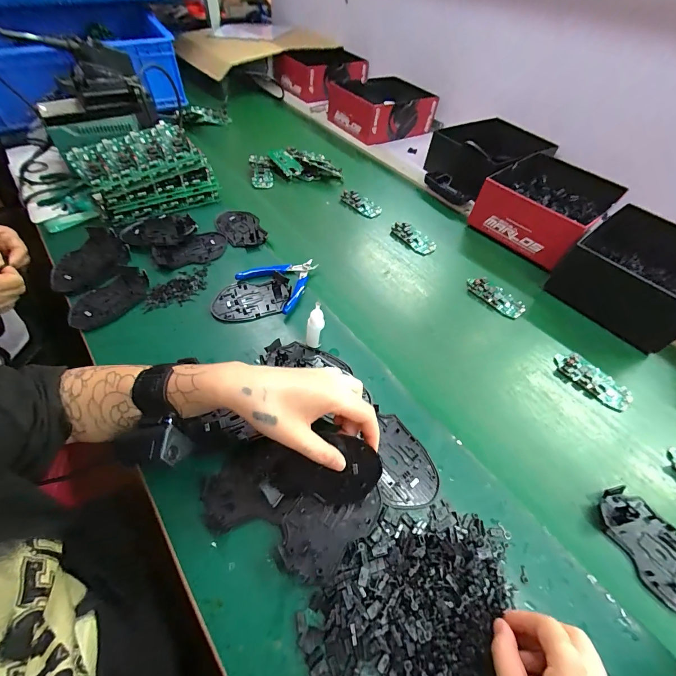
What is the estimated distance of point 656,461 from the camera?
39.0 centimetres

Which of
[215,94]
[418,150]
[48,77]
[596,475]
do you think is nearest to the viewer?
[596,475]

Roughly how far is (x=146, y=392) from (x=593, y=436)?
509 millimetres

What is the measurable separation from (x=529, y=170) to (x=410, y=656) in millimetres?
838

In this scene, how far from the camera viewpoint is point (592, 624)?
28.8 cm

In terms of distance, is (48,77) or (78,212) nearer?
(78,212)

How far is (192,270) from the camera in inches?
20.45

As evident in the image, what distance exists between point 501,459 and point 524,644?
16.0cm

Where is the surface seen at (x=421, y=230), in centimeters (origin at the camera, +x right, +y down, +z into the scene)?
(16.2, -21.0, 63.6)

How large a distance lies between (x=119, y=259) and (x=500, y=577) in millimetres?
638

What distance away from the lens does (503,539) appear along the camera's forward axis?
0.320 m

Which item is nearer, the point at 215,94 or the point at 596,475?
the point at 596,475

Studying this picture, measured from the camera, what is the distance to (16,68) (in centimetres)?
62.7

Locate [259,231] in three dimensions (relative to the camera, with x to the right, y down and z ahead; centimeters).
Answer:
(-14.1, -19.0, 57.5)

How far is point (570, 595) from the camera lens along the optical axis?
300mm

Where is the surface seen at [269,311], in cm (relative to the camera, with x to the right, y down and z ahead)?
(-10.0, -3.9, 47.4)

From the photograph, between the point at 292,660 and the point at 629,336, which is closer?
the point at 292,660

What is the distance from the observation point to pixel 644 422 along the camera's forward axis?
424 millimetres

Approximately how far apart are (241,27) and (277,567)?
5.055 feet

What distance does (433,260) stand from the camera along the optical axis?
594 mm

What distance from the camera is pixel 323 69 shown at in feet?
3.062

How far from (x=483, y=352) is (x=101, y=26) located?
1.268 meters

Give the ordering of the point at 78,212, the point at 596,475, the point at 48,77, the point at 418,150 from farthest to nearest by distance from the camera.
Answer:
1. the point at 418,150
2. the point at 48,77
3. the point at 78,212
4. the point at 596,475
